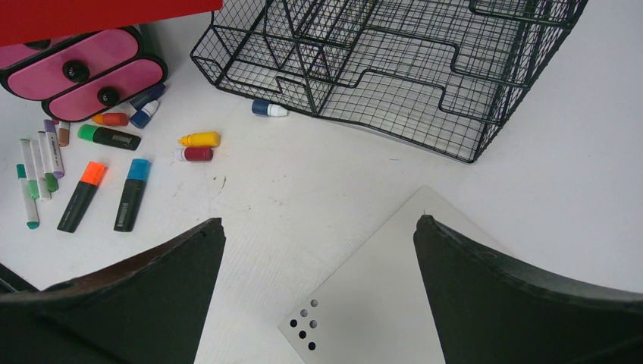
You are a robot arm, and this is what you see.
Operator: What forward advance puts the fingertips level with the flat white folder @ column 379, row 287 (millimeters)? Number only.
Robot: 61
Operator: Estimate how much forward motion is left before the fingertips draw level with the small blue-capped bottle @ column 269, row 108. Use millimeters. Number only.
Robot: 301
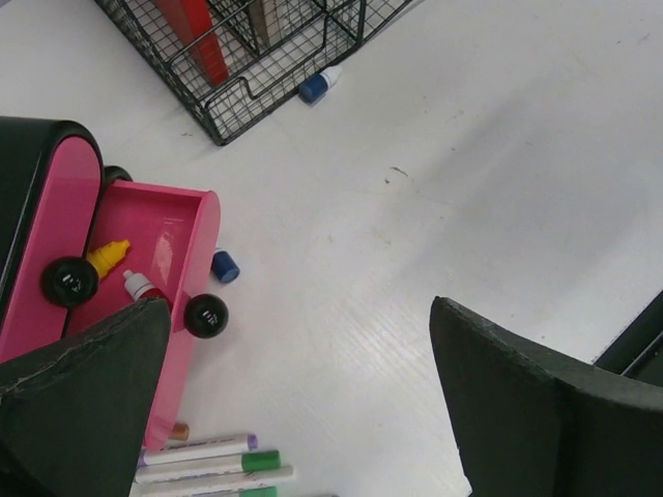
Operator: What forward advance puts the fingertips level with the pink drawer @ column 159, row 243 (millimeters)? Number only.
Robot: 139
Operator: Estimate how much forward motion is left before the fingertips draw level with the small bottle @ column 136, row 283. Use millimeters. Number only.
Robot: 105
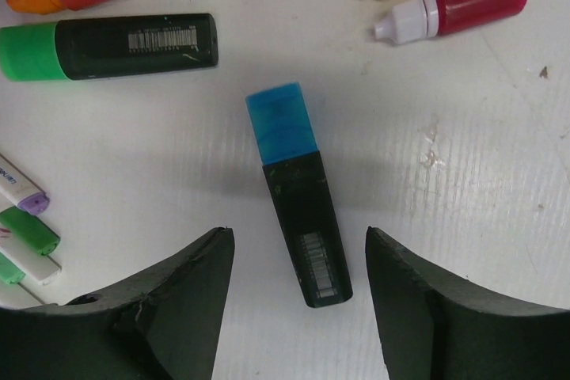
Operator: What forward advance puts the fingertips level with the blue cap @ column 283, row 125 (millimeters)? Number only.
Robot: 39
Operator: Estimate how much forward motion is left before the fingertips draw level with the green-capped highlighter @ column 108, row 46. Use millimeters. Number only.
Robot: 72
